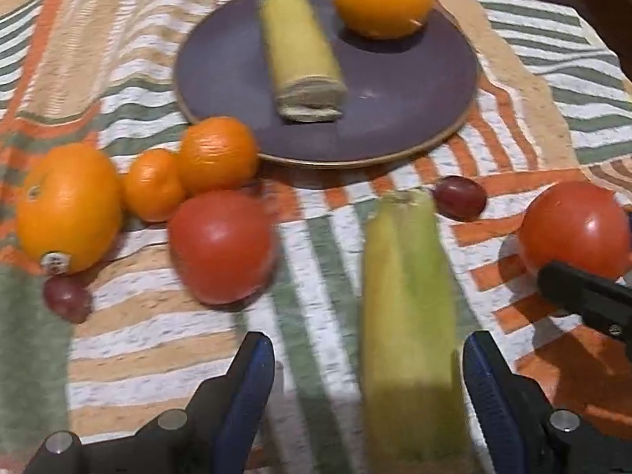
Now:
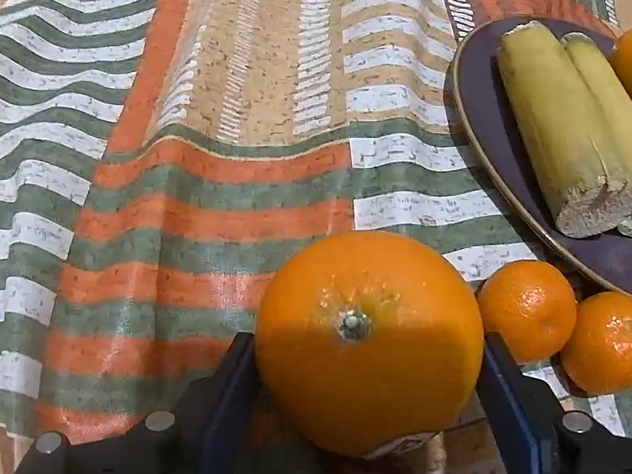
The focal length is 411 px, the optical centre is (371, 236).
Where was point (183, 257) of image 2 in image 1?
[16, 179]
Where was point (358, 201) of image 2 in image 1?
[102, 132]
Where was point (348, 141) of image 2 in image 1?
[103, 99]
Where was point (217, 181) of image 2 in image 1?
[41, 138]
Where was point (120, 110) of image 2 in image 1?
[4, 112]
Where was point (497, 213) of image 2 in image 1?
[183, 122]
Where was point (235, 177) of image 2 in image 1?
[51, 135]
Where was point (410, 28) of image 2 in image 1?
[163, 20]
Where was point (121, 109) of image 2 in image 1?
[4, 111]
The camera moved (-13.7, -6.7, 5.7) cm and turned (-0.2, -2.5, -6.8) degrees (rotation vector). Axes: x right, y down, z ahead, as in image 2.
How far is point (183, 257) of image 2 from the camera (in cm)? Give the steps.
In image 1: (16, 179)
Lens distortion: too large to triangulate
Depth by eye ≈ 12.9 cm
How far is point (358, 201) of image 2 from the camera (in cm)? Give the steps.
In image 1: (102, 132)
Lens distortion: too large to triangulate
Depth by eye ≈ 14.7 cm
